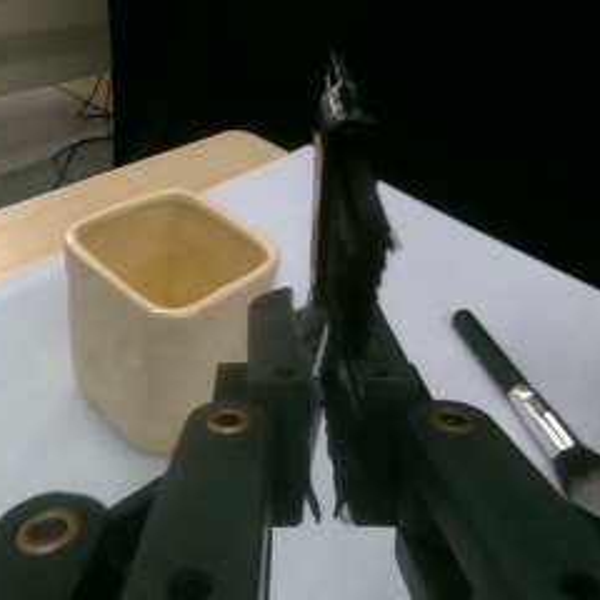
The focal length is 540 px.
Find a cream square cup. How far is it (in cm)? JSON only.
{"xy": [171, 266], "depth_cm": 31.6}
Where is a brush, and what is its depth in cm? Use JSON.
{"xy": [593, 481], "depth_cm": 30.4}
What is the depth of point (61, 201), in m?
0.486
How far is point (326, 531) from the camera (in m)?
0.277
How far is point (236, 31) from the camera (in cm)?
123.5
